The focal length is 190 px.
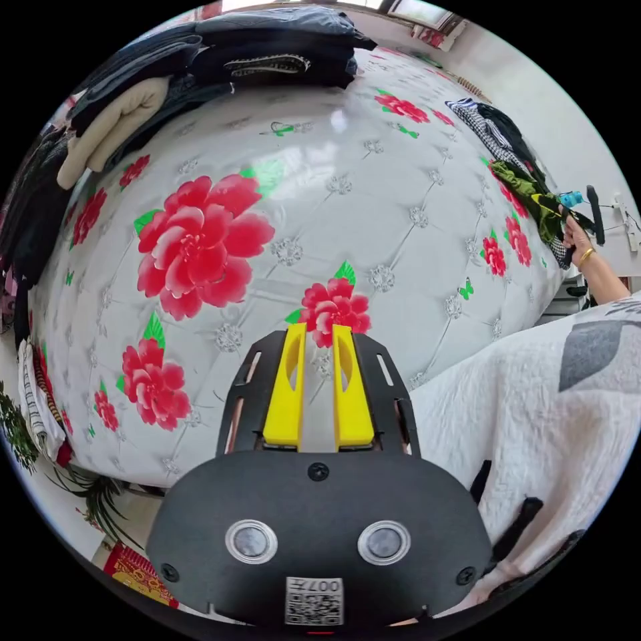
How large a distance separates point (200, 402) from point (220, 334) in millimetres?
90

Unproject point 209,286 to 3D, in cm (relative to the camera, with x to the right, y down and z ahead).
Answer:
(-12.6, -4.4, 18.5)

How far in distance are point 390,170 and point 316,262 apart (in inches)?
7.52

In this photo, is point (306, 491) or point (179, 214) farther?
point (179, 214)

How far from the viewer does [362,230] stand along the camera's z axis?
0.668ft

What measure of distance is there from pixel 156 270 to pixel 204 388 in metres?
0.159

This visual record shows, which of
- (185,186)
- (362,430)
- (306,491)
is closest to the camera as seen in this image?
(306,491)

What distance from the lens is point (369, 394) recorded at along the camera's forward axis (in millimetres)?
77

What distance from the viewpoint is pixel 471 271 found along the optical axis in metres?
0.227

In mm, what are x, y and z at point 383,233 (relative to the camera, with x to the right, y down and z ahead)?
(74, -114, 207)

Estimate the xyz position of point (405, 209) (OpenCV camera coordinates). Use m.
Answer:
(0.112, -0.158, 0.211)

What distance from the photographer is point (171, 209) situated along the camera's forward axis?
0.174 metres

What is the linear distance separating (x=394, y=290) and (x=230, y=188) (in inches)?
9.51

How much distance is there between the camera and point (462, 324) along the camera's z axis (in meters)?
0.223

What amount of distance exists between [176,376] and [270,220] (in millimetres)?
216

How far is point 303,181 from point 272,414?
249 mm

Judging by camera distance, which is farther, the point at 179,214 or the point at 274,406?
the point at 179,214

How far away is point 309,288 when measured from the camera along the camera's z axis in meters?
0.197

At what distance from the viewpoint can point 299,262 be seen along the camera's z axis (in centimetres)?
19.5

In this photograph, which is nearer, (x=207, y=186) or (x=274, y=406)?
(x=274, y=406)

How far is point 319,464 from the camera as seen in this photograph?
0.160 feet

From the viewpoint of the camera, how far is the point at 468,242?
227mm

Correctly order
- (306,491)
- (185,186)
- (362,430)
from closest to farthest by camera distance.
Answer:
(306,491)
(362,430)
(185,186)
